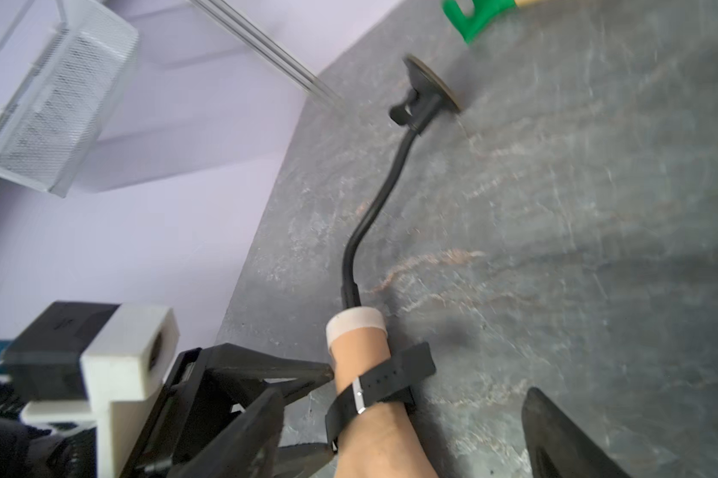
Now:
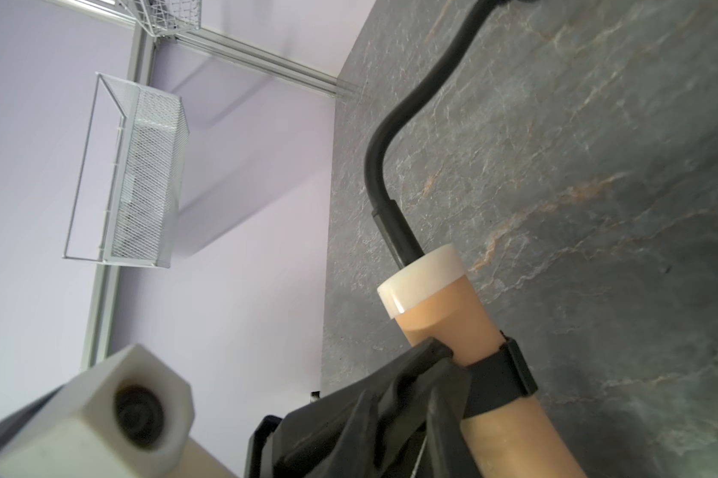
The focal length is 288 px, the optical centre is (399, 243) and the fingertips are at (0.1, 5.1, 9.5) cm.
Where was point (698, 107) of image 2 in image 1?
[525, 226]
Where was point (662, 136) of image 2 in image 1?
[505, 236]
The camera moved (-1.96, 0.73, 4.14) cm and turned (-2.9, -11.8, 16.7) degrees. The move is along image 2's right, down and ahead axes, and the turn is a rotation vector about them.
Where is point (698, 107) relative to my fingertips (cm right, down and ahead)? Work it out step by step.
Same point in image 1: (525, 226)
Lens distortion: small
Without the rotation = (525, 226) rotated by (2.9, 11.8, -16.7) degrees = (590, 159)
Disparity in x = 590 - 698 = -108 px
Pixels from centre = 590 - 399 = 191 px
Depth = (focal length * move right - pixels from centre * move ahead) / disparity = (288 * (-1.96) - 191 * 4.14) / (-108) = (-564.48 - 790.74) / (-108) = -1355.22 / (-108) = 12.5 cm
Right of the camera ≈ 13.1 cm
Down from the camera ≈ -5.6 cm
From the fingertips = (right, down, depth) - fingertips = (13.1, -5.6, 12.5) - (0.1, 5.1, 9.5) = (13.0, -10.7, 3.0) cm
Between the fingers? no
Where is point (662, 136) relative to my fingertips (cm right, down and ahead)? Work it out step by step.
Same point in image 1: (505, 236)
Lens distortion: small
Without the rotation = (505, 236) rotated by (2.9, 11.8, -16.7) degrees = (569, 177)
Disparity in x = 569 - 662 = -93 px
Pixels from centre = 569 - 399 = 170 px
Depth = (focal length * move right - pixels from centre * move ahead) / disparity = (288 * (-1.96) - 170 * 4.14) / (-93) = (-564.48 - 703.8) / (-93) = -1268.28 / (-93) = 13.6 cm
Right of the camera ≈ 12.5 cm
Down from the camera ≈ -4.8 cm
From the fingertips = (right, down, depth) - fingertips = (12.5, -4.8, 13.6) - (0.1, 5.1, 9.5) = (12.4, -9.9, 4.1) cm
Between the fingers? no
